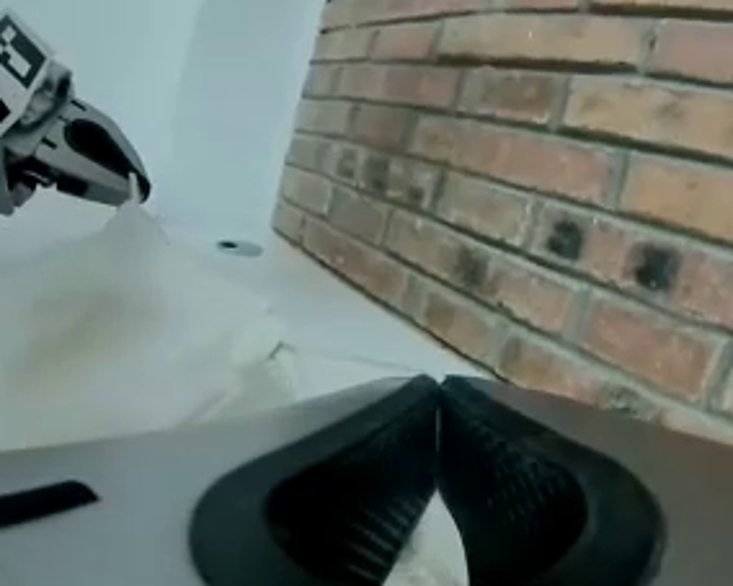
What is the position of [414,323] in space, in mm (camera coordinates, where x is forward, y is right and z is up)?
(447, 53, -36)

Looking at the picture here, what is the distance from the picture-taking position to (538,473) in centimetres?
7.6

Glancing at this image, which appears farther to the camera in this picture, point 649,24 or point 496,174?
point 496,174

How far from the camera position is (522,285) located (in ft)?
1.109

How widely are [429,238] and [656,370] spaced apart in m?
0.256

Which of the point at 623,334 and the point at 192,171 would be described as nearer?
the point at 623,334

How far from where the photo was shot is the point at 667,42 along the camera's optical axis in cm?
20.6

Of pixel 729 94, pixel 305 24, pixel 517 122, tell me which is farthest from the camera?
pixel 305 24

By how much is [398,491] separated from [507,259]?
28.6cm

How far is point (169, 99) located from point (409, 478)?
0.629 metres

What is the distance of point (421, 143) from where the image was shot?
41.7 centimetres

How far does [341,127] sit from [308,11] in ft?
0.810

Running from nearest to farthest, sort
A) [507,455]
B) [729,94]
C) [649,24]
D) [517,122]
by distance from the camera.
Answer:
[507,455]
[729,94]
[649,24]
[517,122]

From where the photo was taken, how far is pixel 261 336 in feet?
1.169

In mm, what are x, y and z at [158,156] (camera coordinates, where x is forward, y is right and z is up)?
(565, -329, 195)

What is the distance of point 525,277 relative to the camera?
33.6 centimetres

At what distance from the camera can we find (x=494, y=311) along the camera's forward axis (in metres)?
0.365

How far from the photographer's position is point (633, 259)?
258 mm

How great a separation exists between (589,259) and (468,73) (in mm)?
235

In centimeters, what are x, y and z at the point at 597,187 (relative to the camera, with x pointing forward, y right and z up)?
(27.3, 18.7, 8.0)

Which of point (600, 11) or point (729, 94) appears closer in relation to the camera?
point (729, 94)

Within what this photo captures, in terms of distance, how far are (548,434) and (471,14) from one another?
0.437m

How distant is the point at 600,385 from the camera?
0.291 m
